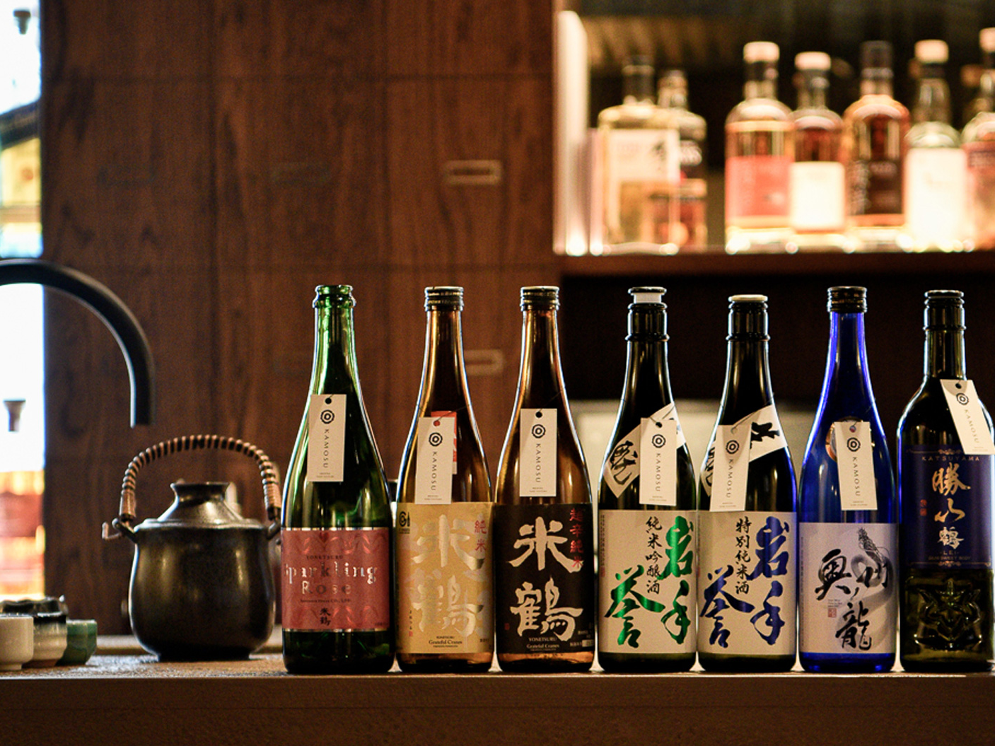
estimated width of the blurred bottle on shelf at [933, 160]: 0.09 metres
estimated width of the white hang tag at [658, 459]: 0.03 metres
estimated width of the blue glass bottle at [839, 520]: 0.07 metres
